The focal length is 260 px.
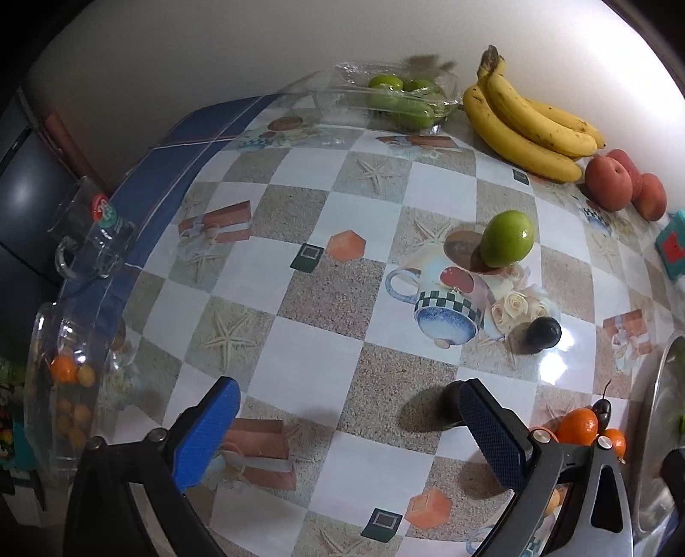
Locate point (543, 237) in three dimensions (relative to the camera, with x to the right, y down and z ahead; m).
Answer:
(0.185, -0.060, 0.190)

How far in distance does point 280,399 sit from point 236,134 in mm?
366

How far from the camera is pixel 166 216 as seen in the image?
0.839ft

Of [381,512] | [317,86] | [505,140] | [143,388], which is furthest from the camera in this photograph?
[317,86]

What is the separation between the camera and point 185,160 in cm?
30.5

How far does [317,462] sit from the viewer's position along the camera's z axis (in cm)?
14.7

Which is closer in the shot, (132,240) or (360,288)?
(360,288)

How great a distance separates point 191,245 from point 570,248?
0.38 metres

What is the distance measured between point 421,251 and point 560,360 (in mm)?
146

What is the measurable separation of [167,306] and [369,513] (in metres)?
0.24

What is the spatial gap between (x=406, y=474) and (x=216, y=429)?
121mm

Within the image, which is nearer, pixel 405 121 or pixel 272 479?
pixel 272 479

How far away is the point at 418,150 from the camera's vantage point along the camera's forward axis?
0.802 ft

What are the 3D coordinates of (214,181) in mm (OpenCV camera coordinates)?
(-155, -141, 257)

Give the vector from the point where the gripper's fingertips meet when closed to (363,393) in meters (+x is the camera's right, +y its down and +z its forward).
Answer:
(0.011, 0.025, 0.033)

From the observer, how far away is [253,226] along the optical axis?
22.6 centimetres

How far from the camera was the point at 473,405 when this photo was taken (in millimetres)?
92

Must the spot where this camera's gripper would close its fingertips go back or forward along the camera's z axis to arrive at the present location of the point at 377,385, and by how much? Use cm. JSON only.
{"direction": "forward", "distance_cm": 3.4}

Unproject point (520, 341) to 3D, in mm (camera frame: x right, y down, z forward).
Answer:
(129, 30, 162)

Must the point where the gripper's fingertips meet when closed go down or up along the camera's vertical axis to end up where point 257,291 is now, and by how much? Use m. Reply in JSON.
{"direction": "up", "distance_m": 0.042}

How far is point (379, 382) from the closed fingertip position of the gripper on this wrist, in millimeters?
44

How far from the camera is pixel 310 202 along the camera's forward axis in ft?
0.75

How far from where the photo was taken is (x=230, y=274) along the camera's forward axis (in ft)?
0.69

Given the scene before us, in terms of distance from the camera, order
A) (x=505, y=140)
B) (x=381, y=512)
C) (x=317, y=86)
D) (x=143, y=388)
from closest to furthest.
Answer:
(x=381, y=512)
(x=143, y=388)
(x=505, y=140)
(x=317, y=86)

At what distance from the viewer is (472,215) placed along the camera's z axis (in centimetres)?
20.6

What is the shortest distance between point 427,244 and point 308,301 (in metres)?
0.10
